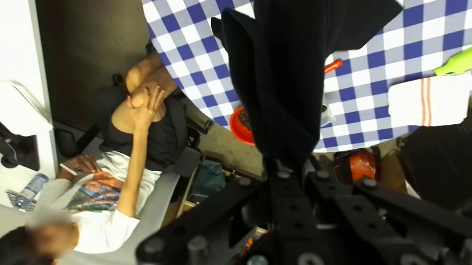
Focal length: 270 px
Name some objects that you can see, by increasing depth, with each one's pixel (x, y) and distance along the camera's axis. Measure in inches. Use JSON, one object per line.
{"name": "white towel", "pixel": [433, 101], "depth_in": 28.1}
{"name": "orange marker", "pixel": [336, 64], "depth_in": 28.3}
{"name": "orange bowl", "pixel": [240, 132], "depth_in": 36.1}
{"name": "white towel", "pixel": [20, 112], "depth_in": 41.7}
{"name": "smartphone", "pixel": [82, 169], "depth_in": 43.2}
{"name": "clear water bottle", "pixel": [33, 188], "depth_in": 53.8}
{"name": "gray office chair", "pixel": [172, 183], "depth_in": 58.7}
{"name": "cardboard box", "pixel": [391, 175], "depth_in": 64.6}

